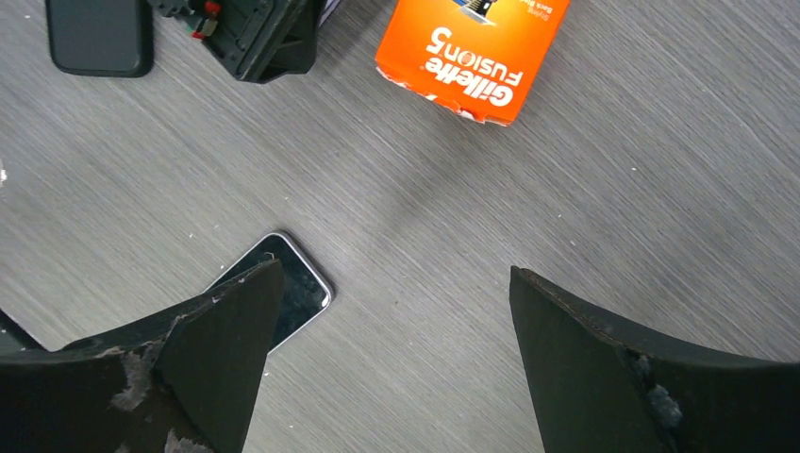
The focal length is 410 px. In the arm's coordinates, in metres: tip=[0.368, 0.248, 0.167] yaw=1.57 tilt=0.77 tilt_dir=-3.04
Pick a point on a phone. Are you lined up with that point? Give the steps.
Phone: at (98, 28)
Going straight down, the gripper lands at: (419, 227)
Offset right in the image ~ -0.234 m
Offset up in the image ~ 0.144 m
Image right, in the arm's axes = (cos(yaw), sin(yaw)) = (cos(1.57), sin(1.57)) = (0.001, 1.000)
Image up, in the arm's axes = (-sin(yaw), cos(yaw)) = (-1.000, 0.001)
Move = offset right * image right + offset up * image up = -0.234 * (0.001, 1.000) + 0.144 * (-1.000, 0.001) = (-0.144, -0.234) m
Goal = tip + move = (0.368, 0.248) + (-0.144, -0.234) = (0.224, 0.014) m
Distance to move = sqrt((-0.144)**2 + (-0.234)**2) = 0.275 m
Lined up (within 0.02 m)? 0.275 >= 0.02, so no
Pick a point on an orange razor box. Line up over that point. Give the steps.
Orange razor box: at (462, 49)
Going straight down, the gripper lands at: (419, 227)
Offset right in the image ~ 0.028 m
Offset up in the image ~ 0.118 m
Image right, in the arm's axes = (cos(yaw), sin(yaw)) = (cos(1.57), sin(1.57)) = (0.001, 1.000)
Image up, in the arm's axes = (-sin(yaw), cos(yaw)) = (-1.000, 0.001)
Move = offset right * image right + offset up * image up = 0.028 * (0.001, 1.000) + 0.118 * (-1.000, 0.001) = (-0.118, 0.028) m
Goal = tip + move = (0.368, 0.248) + (-0.118, 0.028) = (0.250, 0.276) m
Distance to move = sqrt((-0.118)**2 + 0.028**2) = 0.121 m
Already lined up (within 0.02 m)? 0.121 >= 0.02, so no
